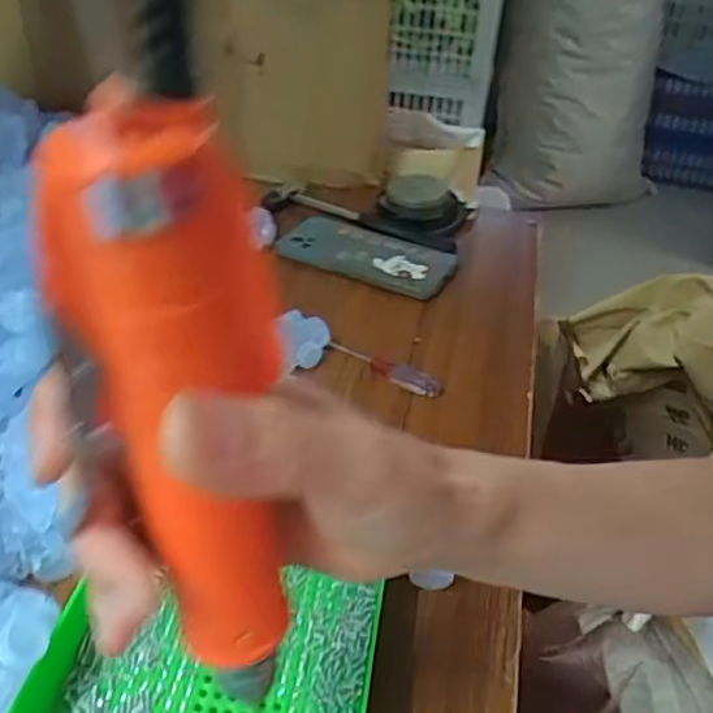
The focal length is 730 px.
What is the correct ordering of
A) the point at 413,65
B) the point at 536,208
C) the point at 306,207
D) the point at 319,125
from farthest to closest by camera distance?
the point at 536,208, the point at 413,65, the point at 319,125, the point at 306,207

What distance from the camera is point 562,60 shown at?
225.9 cm

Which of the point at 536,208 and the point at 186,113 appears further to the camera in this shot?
the point at 536,208

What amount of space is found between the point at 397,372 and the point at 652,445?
0.576 meters

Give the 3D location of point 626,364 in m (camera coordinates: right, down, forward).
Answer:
(0.310, 0.010, 0.835)

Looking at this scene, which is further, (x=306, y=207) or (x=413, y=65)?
(x=413, y=65)

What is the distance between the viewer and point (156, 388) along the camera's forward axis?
161 millimetres

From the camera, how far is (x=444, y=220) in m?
0.751

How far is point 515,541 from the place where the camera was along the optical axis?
0.816ft

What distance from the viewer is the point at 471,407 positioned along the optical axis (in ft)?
1.794

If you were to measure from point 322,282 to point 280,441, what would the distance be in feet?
1.702

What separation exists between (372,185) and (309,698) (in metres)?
0.589

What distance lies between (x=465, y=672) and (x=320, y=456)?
0.800 ft

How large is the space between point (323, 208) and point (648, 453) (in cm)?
57.1

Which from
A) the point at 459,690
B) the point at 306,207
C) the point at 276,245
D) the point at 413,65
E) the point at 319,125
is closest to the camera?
the point at 459,690

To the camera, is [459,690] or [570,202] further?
[570,202]

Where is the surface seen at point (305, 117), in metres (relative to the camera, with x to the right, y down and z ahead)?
(-0.071, -0.329, 1.004)

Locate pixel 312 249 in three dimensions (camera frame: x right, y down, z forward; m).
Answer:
(-0.041, -0.101, 0.683)

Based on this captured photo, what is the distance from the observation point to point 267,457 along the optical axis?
0.156m

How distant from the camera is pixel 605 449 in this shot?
101.9 centimetres

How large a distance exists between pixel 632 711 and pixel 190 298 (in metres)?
0.622

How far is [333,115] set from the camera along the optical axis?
99.9cm

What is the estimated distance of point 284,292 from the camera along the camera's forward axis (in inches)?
26.79
